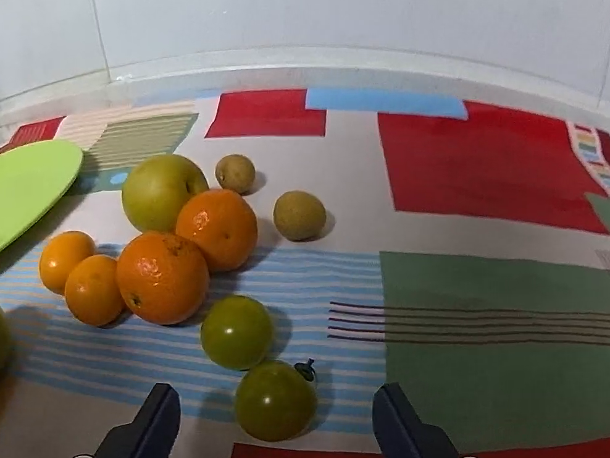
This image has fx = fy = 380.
Do you know how wide the small green tomato located at 276,400 is (cm)?

Close to 2.8 cm.

